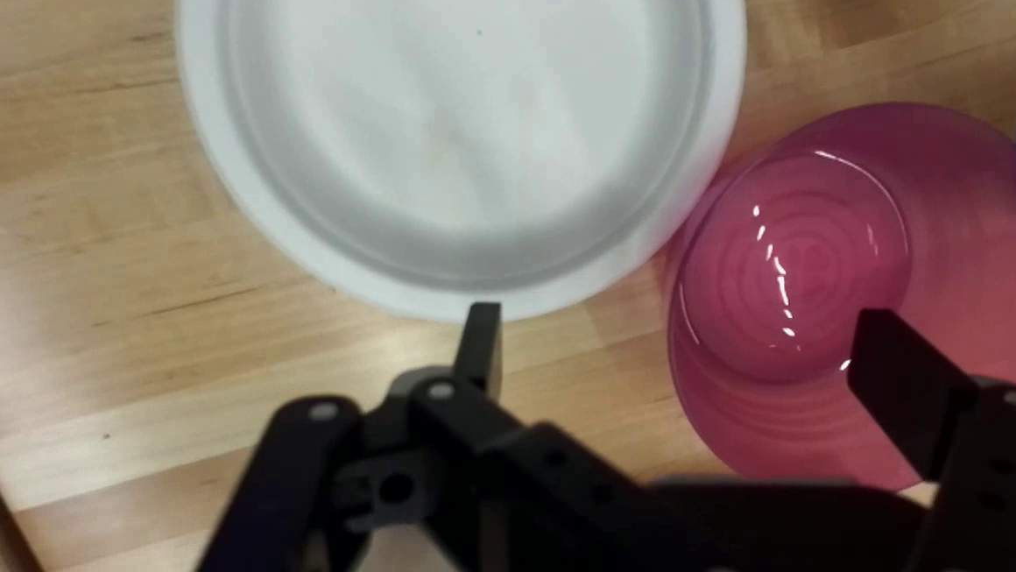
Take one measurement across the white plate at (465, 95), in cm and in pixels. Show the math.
Real size ≈ 15.3 cm
Edge pixels: (199, 131), (730, 131)
Apparent size = 730 − 199 = 531 px
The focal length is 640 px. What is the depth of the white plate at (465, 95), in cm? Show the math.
Depth = focal length × real size ÷ apparent size = 640 × 15.3 ÷ 531 = 18.4 cm
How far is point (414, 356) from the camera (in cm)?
22.1
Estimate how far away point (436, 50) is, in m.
0.19
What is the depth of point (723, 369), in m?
0.23
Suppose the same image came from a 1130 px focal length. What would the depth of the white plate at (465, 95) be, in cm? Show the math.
Depth = focal length × real size ÷ apparent size = 1130 × 15.3 ÷ 531 = 32.6 cm
